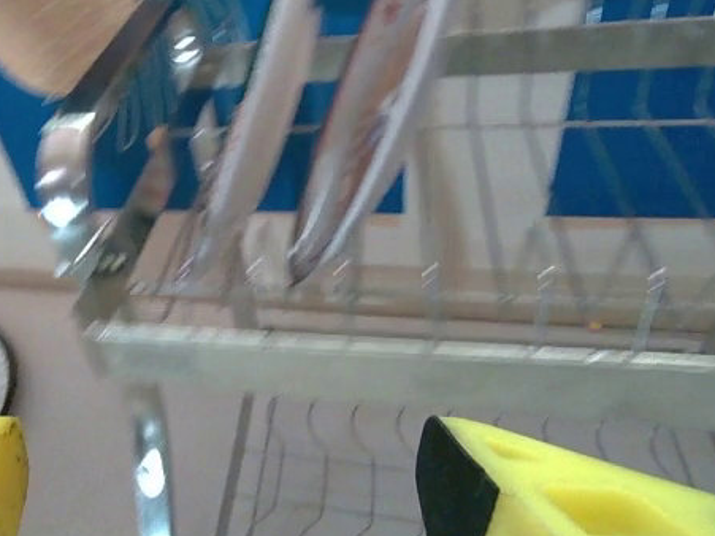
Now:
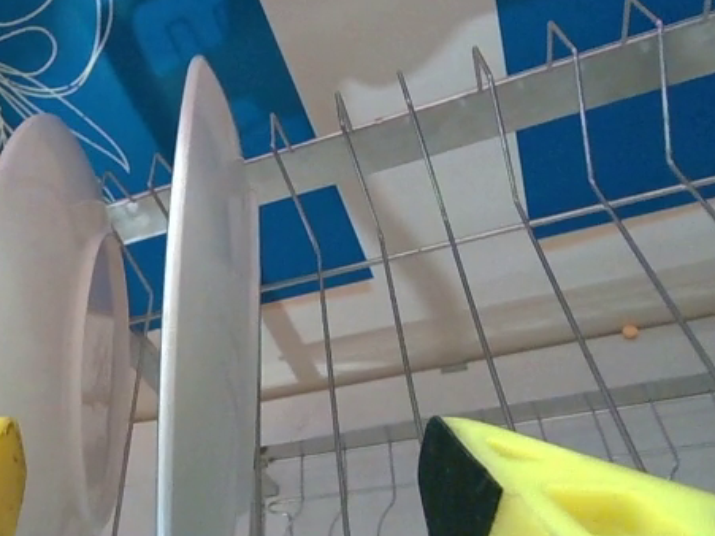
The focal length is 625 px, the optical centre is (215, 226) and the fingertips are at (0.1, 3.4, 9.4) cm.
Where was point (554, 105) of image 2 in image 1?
[624, 57]
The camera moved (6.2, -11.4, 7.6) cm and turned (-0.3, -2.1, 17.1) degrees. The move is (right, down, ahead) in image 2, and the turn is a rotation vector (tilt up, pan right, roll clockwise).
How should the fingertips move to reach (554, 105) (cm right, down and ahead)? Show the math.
In image 1: (624, 57)
Lens distortion: small
With the camera's turn undone = (624, 57) rotated by (0.3, 2.1, -17.1) degrees = (587, -70)
Parallax in y = -70 - 105 = -175 px
Pixels from centre = -70 - 226 = -296 px
Depth = (focal length * move down - pixels from centre * move ahead) / parallax = (625 * (-11.4) - (-296) * 7.6) / (-175) = (-7125 - (-2249.6)) / (-175) = -4875.4 / (-175) = 27.9 cm
Right of the camera = (x - centre x) * depth / focal length = (554 - 215) * 27.9 / 625 = 15.1 cm
Down from the camera = (y - centre y) * depth / focal length = (105 - 226) * 27.9 / 625 = -5.4 cm
Offset = (right, down, depth) - fingertips = (15.1, -5.4, 27.9) - (0.1, 3.4, 9.4) = (15.0, -8.8, 18.5) cm
Is that point where the fingertips would close? no
